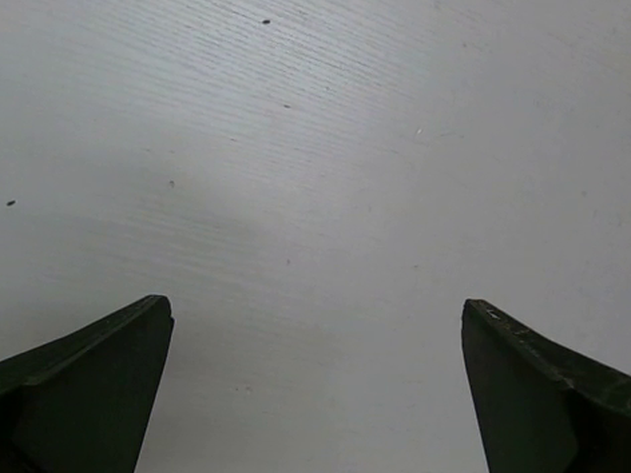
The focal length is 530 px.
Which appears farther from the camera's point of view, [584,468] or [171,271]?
[171,271]

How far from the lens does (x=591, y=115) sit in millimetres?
344

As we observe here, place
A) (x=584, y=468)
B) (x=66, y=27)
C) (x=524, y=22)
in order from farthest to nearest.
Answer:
1. (x=524, y=22)
2. (x=66, y=27)
3. (x=584, y=468)

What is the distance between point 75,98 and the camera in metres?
0.258

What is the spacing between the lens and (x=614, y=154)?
0.354 m

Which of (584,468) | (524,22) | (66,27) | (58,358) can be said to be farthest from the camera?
(524,22)

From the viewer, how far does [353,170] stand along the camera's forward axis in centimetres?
30.2

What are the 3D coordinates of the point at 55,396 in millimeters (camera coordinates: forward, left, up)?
(91, 45, -28)

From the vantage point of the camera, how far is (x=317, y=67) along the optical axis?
0.289 meters

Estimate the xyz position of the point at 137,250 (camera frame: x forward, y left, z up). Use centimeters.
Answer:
(27.5, 9.2, -0.7)

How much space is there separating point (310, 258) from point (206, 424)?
112 mm

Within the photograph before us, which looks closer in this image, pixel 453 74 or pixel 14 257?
pixel 14 257

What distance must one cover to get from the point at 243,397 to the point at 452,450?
0.151 m

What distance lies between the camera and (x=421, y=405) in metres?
0.336

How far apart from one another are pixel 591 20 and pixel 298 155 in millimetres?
215

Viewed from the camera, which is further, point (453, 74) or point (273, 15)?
point (453, 74)

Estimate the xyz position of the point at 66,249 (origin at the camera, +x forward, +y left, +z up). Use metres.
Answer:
(0.265, 0.125, -0.006)

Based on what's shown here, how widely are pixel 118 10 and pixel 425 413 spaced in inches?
11.50

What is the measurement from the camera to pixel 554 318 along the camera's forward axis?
358mm

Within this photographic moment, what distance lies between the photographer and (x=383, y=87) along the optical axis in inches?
11.85

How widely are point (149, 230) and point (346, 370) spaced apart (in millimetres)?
142

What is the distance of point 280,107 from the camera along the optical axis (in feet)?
0.939

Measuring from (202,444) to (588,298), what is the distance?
0.277 meters
